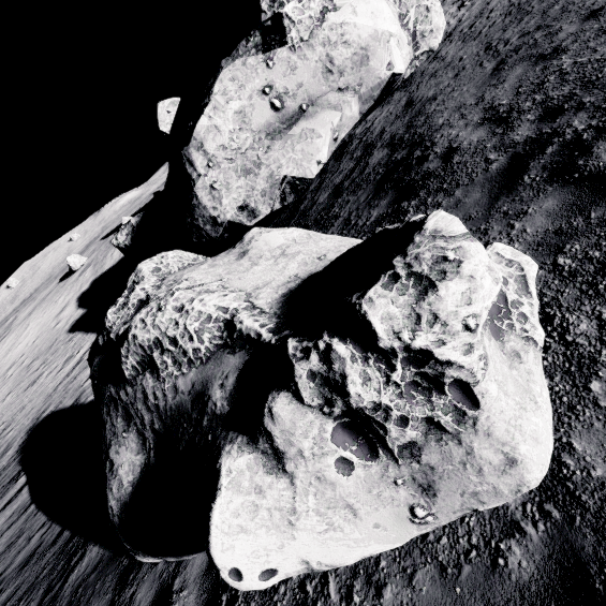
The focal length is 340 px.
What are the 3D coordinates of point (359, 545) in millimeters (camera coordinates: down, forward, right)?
(1800, 2537, 416)

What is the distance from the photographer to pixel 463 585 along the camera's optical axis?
2.31 m

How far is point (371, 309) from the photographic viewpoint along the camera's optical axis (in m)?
2.17

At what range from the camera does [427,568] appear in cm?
251

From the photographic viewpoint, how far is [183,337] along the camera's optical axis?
3603mm

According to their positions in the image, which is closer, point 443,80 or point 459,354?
point 459,354

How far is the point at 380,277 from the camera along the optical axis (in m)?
2.32

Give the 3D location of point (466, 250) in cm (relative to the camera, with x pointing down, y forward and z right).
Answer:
(-31, 209, 96)

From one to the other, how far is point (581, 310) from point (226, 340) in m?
3.30

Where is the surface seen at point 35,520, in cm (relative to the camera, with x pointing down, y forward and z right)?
(637, 959, -783)

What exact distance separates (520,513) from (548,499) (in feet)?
0.67

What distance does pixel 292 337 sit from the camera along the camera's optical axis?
2768mm

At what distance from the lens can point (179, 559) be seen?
13.5 feet

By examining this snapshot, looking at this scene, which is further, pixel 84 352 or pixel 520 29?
pixel 84 352

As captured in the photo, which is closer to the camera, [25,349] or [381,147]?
[381,147]

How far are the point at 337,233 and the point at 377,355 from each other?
7224 millimetres

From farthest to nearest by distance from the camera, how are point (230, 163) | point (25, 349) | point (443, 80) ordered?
1. point (25, 349)
2. point (230, 163)
3. point (443, 80)

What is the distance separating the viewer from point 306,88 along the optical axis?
42.8ft

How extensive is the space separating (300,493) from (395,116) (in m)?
13.9

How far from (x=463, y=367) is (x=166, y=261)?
5433mm

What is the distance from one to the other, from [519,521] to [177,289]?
398 cm

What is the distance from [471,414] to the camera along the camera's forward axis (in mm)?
2175

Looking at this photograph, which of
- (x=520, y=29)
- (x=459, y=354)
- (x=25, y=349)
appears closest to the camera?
(x=459, y=354)
